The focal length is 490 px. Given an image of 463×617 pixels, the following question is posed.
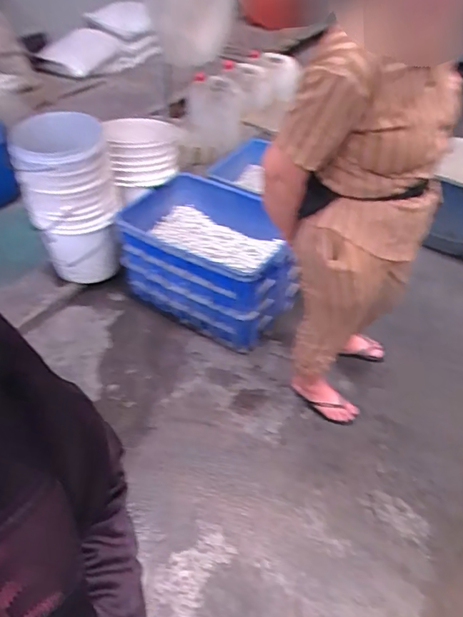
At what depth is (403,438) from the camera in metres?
1.58

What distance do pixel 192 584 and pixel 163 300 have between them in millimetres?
966

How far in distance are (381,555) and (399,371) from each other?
0.64 m

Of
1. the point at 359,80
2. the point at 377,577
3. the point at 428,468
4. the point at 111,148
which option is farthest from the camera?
the point at 111,148

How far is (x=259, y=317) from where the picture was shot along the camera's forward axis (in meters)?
1.73

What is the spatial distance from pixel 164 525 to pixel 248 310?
69.7 centimetres

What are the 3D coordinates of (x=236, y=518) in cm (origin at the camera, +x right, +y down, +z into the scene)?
(1.5, 58.5, 137.2)

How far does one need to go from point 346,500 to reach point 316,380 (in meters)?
0.38

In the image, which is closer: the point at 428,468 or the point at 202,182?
the point at 428,468

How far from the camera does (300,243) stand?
3.819 feet

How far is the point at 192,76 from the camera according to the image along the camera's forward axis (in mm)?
2668

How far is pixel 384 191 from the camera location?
98.4cm

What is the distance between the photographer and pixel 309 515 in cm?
138.2

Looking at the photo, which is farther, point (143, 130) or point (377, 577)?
point (143, 130)

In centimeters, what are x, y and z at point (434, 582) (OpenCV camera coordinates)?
(51.7, 69.6, 125.0)

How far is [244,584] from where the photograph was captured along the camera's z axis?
126.5 cm

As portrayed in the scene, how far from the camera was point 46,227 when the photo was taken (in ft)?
5.71

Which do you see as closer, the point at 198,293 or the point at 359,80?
the point at 359,80

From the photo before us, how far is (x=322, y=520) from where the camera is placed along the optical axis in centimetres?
137.7

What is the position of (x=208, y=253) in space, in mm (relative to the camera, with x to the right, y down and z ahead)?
(-95, -226, 2010)

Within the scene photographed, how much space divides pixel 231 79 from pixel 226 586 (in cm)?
224.1

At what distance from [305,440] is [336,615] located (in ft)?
1.57

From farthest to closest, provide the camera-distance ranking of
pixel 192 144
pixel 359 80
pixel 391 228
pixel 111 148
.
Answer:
pixel 192 144 → pixel 111 148 → pixel 391 228 → pixel 359 80
